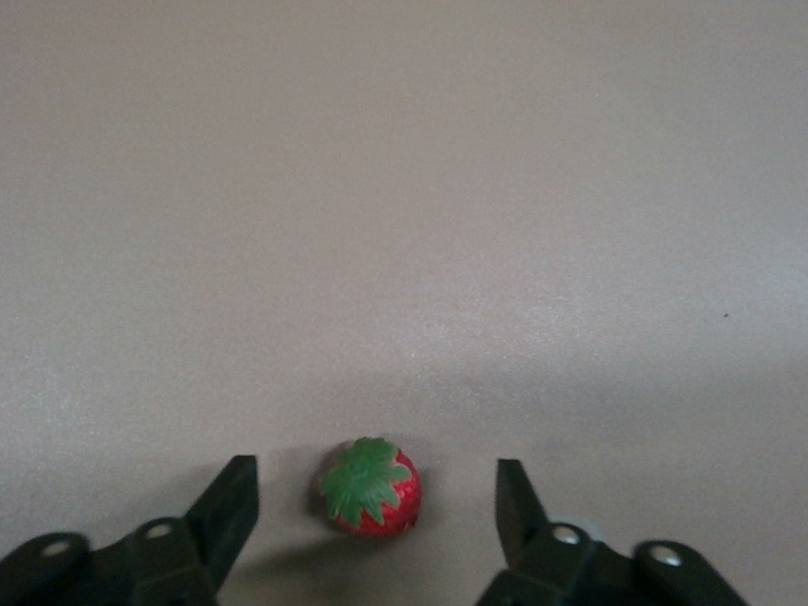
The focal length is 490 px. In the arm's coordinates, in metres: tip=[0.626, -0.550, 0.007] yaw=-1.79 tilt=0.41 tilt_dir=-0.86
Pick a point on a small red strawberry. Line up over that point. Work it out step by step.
Small red strawberry: pixel (371, 491)
Spot straight below the gripper: (377, 493)
Offset right in the image ≈ -0.004 m
Offset up in the image ≈ 0.002 m
Image right, in the arm's axes = (cos(yaw), sin(yaw)) = (cos(-1.79), sin(-1.79)) = (-0.217, -0.976)
Image up, in the arm's axes = (-sin(yaw), cos(yaw)) = (0.976, -0.217)
Move = offset right · image right + offset up · image up = -0.004 · (-0.217, -0.976) + 0.002 · (0.976, -0.217) = (0.003, 0.003) m
New position = tip + move = (0.626, -0.550) + (0.003, 0.003) = (0.629, -0.547) m
Length of the move = √(0.003² + 0.003²) = 0.004 m
Lined up before moving (within 0.02 m)? 0.004 < 0.02, so yes
